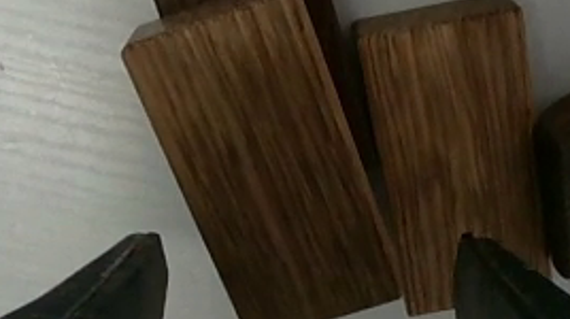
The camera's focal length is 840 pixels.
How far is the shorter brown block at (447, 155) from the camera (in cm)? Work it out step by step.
True size ≈ 2.9 cm
Endpoints: (381, 168), (533, 139)
Apparent size = √((533 − 381)² + (168 − 139)²) = 155 px
Distance = focal length × true size / apparent size = 840 × 2.9 / 155 = 15.7 cm
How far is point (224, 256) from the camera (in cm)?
14.6
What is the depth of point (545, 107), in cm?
16.7
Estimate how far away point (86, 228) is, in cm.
17.5
